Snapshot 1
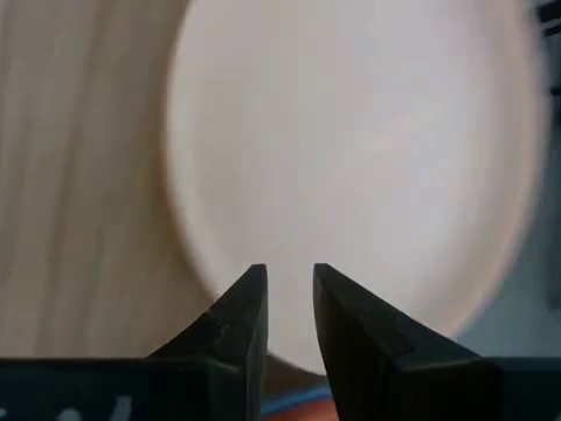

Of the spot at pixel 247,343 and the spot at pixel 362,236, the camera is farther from the spot at pixel 362,236.
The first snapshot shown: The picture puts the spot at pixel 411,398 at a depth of 5.5 centimetres.
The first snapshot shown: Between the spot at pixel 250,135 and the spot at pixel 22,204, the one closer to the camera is the spot at pixel 22,204.
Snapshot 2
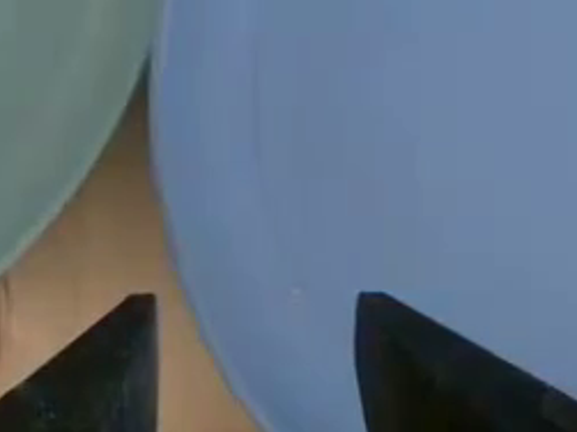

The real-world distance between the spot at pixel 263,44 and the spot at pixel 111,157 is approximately 4.0 centimetres.
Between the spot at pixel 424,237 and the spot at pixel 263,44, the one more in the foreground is the spot at pixel 263,44.
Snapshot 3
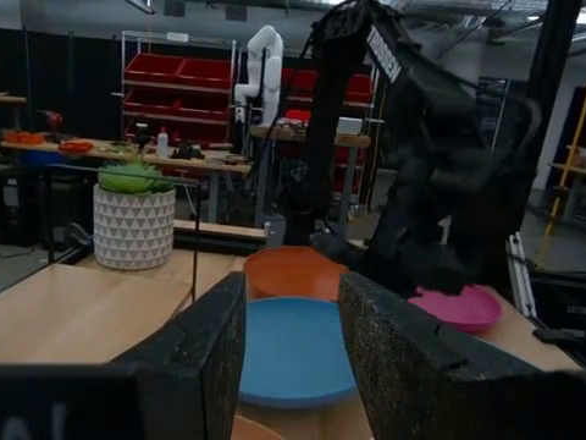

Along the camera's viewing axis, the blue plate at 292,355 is 43.7 centimetres out.
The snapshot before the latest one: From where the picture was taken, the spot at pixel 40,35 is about 14.3 centimetres away.
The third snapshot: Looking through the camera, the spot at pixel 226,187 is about 311.3 centimetres away.
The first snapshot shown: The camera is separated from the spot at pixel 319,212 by 21.1 centimetres.
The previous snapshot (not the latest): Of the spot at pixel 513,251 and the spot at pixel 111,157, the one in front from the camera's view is the spot at pixel 111,157.
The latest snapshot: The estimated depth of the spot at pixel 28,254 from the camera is 260.4 centimetres.
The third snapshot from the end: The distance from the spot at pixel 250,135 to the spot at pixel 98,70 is 7.2 centimetres.
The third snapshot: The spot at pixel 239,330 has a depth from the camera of 8.9 centimetres.
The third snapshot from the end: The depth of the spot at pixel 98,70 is 15.3 centimetres.
